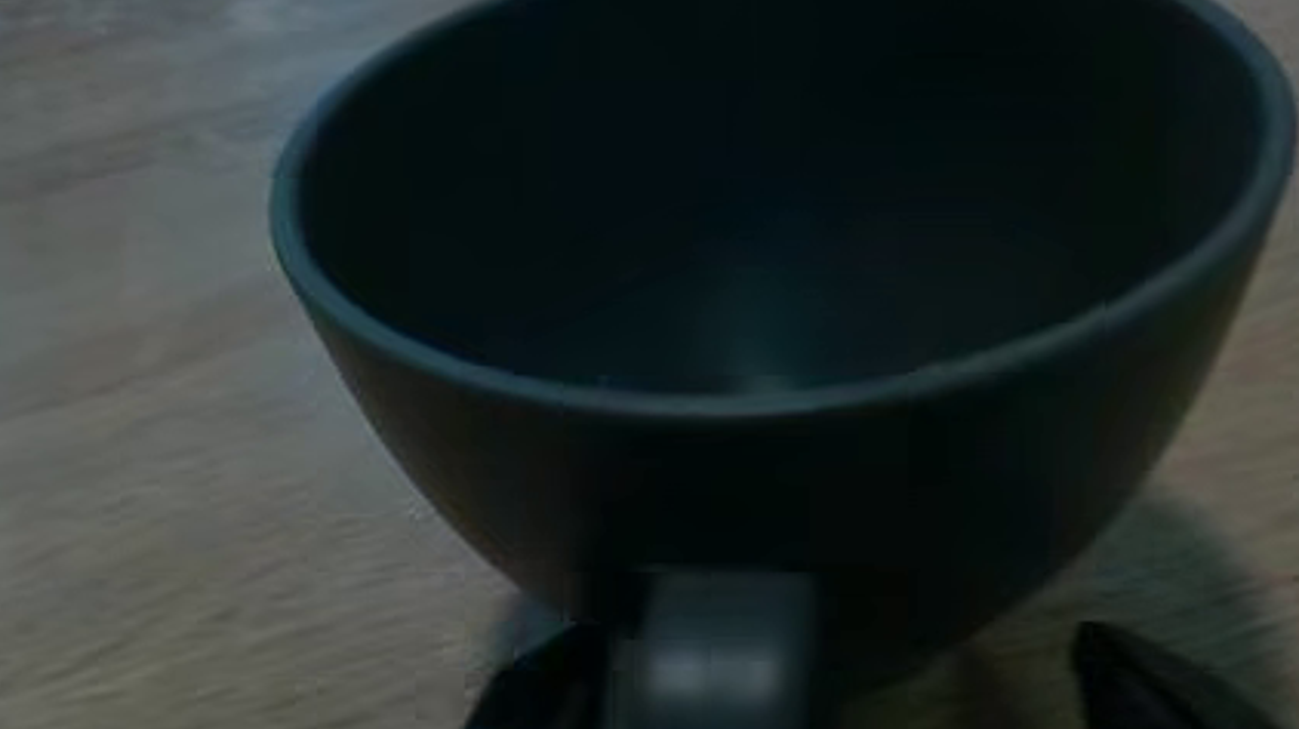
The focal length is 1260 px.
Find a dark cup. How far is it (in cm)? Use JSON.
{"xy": [777, 284], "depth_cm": 15.9}
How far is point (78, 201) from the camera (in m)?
0.278
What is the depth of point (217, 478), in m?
0.191
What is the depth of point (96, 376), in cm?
21.9
